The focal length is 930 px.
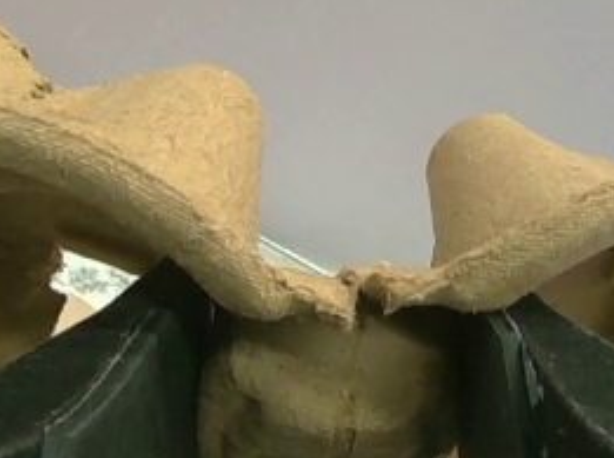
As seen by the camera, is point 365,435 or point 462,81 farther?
point 462,81

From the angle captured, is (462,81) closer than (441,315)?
No

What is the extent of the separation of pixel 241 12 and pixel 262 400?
0.58 m

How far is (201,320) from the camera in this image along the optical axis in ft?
0.41

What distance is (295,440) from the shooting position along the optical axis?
0.12m

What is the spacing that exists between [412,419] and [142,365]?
0.04 metres

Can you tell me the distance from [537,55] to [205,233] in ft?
1.82

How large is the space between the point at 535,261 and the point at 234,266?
35 mm

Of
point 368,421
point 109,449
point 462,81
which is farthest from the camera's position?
point 462,81

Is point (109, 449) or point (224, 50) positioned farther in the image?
point (224, 50)

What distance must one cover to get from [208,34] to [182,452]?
0.60 m

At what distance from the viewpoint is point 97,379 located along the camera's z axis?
0.09 metres

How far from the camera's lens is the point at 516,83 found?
2.102 ft

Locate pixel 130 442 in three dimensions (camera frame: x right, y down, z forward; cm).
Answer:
(-1.7, 2.0, 9.0)

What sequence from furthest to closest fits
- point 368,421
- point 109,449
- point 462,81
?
point 462,81 > point 368,421 > point 109,449

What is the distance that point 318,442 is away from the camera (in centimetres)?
11.6

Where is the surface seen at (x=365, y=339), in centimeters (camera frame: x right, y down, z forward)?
(0.7, 1.3, 11.6)

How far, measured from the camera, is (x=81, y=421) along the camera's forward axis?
78mm

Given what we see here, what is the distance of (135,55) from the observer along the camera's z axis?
71.3 centimetres

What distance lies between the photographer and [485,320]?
108mm

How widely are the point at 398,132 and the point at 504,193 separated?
0.58 metres

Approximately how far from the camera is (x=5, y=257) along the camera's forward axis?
16.3cm

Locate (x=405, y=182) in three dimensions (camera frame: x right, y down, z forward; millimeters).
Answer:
(77, -38, 721)
